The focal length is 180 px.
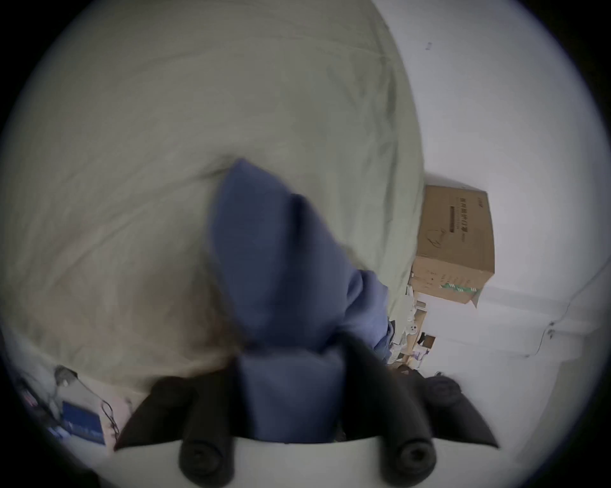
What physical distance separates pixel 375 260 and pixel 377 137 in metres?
0.19

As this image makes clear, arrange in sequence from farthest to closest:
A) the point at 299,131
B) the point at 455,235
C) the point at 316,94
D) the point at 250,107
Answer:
the point at 455,235 → the point at 316,94 → the point at 299,131 → the point at 250,107

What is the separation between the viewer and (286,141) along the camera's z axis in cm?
10.7

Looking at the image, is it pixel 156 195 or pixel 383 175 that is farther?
pixel 383 175

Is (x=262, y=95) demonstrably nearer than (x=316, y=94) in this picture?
Yes

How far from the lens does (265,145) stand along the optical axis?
0.09 metres

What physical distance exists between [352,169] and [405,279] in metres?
0.34

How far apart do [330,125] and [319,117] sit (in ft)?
0.05

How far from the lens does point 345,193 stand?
16.0cm

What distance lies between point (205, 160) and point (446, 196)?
1162 millimetres

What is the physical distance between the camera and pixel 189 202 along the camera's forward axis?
6.5cm

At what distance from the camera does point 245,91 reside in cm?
8.2

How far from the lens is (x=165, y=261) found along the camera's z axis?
0.06m

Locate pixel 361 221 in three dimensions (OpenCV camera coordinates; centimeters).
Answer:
(5.9, -2.5, 18.7)

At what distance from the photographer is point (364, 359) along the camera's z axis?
63 mm

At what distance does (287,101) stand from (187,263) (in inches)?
5.05

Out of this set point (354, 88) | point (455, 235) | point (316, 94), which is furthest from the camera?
point (455, 235)

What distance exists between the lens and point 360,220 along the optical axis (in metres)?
0.18

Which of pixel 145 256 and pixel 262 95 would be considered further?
pixel 262 95

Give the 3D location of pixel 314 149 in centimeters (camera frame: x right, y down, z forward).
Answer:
(0.7, -7.3, 12.7)

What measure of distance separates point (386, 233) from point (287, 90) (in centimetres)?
21.8

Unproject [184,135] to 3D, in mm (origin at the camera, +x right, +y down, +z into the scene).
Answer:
(-54, -49, 59)

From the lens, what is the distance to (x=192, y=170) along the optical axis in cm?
6.5
